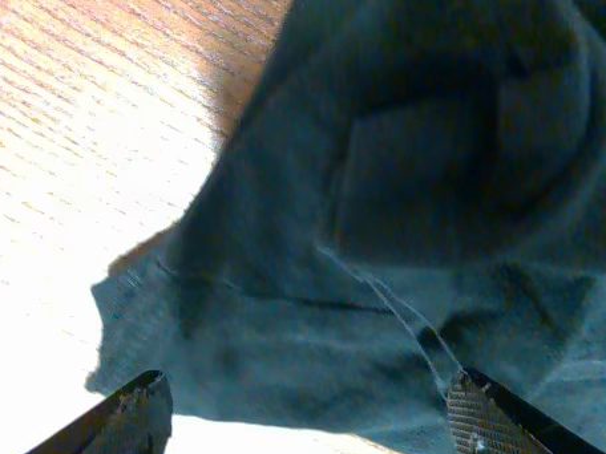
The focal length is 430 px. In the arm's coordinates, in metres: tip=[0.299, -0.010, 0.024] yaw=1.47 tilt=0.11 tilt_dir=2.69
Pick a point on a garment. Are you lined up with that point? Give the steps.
Garment: at (475, 161)
Going straight down, the gripper lands at: (303, 313)
Error right in the picture ≈ 0.045 m
Error up in the picture ≈ 0.046 m
Picture right, in the arm's axes = (cos(yaw), sin(yaw)) = (cos(1.47), sin(1.47)) = (0.101, 0.995)
Picture up, in the arm's axes = (-sin(yaw), cos(yaw)) = (-0.995, 0.101)
Move = error right · picture right + error up · picture up = 0.045 · (0.101, 0.995) + 0.046 · (-0.995, 0.101) = (-0.041, 0.049) m
New position = tip + move = (0.299, -0.010) + (-0.041, 0.049) = (0.258, 0.039) m
Distance to move = √((-0.041)² + 0.049²) = 0.064 m
Lined up (within 0.02 m)? 0.064 ≥ 0.02, so no
